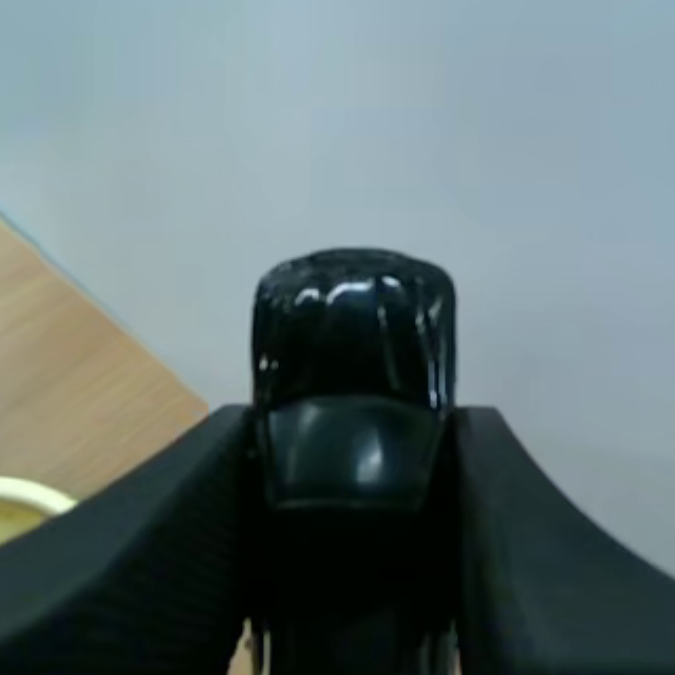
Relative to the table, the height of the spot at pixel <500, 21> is 35.6 cm.
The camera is 47.5 cm above the table.
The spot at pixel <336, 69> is 30.8 cm above the table.
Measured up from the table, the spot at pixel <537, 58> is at 35.1 cm.
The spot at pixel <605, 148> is 33.5 cm above the table.
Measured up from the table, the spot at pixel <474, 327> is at 23.1 cm.
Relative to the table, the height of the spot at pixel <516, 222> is 29.1 cm.
